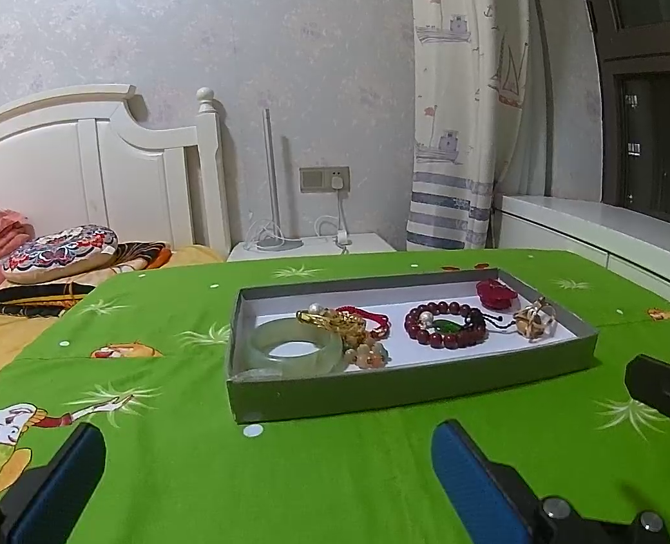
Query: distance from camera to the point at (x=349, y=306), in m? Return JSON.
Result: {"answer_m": 0.382}
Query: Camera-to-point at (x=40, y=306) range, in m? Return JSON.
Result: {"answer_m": 0.818}
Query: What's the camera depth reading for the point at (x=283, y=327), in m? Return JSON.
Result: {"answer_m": 0.327}
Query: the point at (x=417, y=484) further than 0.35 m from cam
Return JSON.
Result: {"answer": false}
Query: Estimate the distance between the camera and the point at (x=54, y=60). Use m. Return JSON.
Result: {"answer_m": 1.069}
